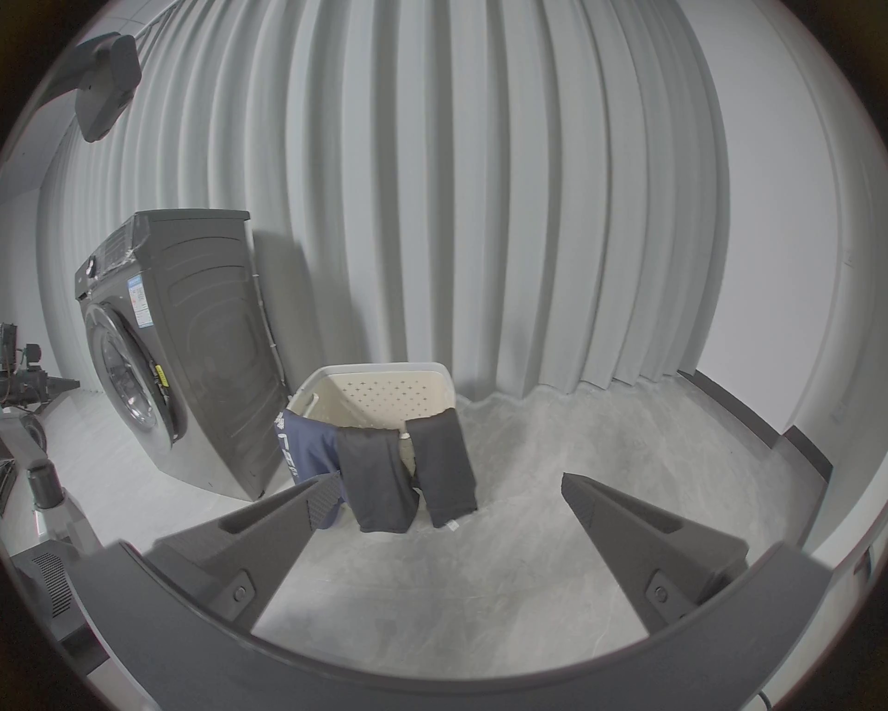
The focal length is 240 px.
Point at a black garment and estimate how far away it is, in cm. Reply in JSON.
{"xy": [445, 475], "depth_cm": 47.1}
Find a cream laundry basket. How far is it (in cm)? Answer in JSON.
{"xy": [380, 396], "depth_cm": 70.8}
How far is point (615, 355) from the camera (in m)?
1.007
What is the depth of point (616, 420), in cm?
91.0
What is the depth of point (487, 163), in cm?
65.8
